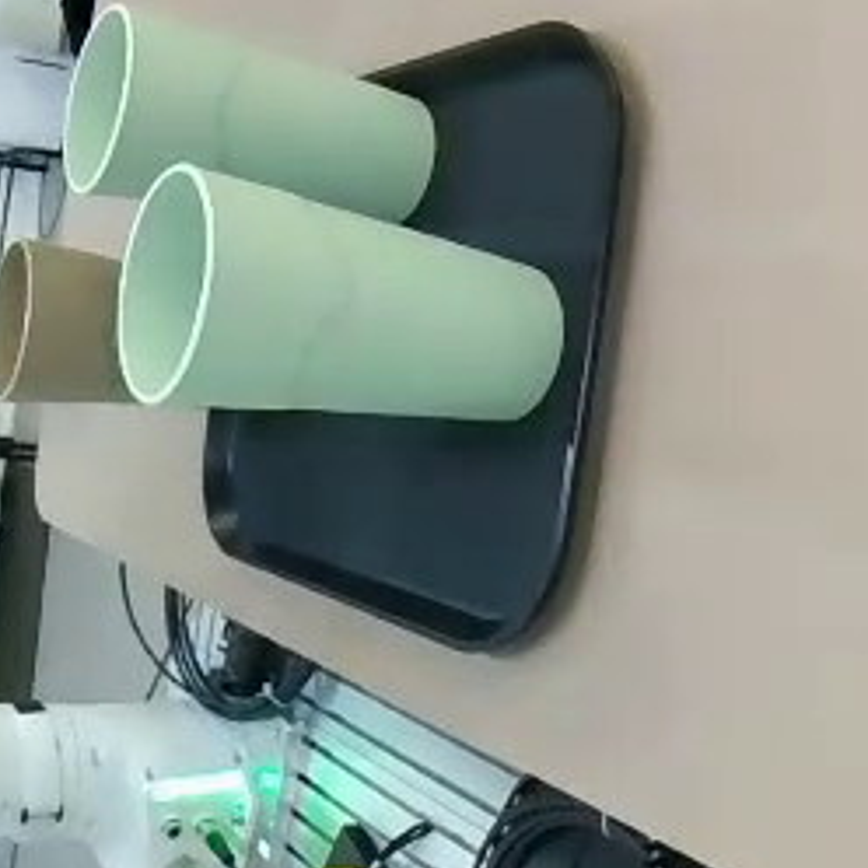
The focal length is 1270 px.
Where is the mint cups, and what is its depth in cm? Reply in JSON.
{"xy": [341, 299], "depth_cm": 43.2}
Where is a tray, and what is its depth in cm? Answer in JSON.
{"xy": [551, 141], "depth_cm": 49.0}
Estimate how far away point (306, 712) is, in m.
0.96
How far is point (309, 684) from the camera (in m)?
0.97
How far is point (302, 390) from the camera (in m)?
0.45
